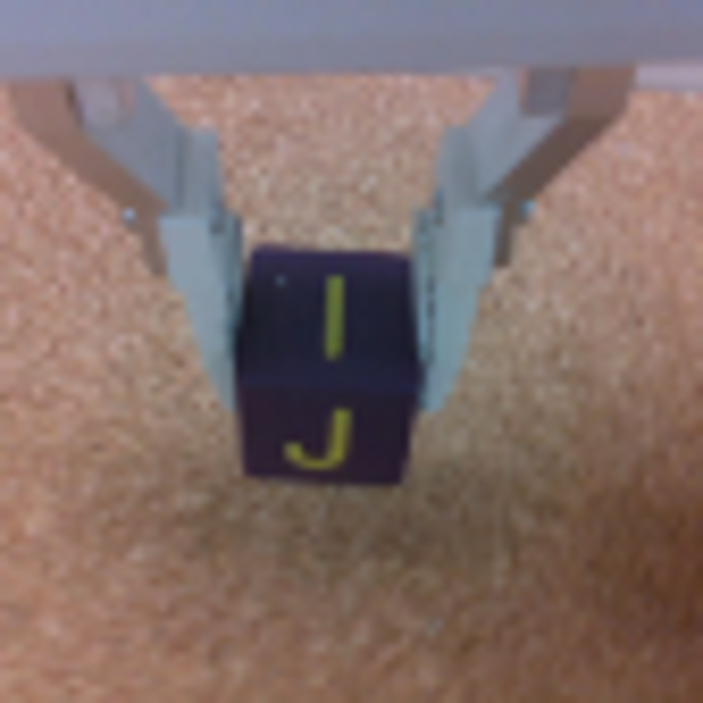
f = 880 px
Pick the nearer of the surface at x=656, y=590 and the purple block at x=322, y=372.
The purple block at x=322, y=372.
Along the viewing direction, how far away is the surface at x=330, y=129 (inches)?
12.9 in.
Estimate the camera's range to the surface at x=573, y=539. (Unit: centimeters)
22.9 cm.
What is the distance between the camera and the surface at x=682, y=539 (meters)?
0.230 m.
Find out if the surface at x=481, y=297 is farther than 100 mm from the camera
Yes.
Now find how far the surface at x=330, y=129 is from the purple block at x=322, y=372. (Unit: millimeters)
176 mm.
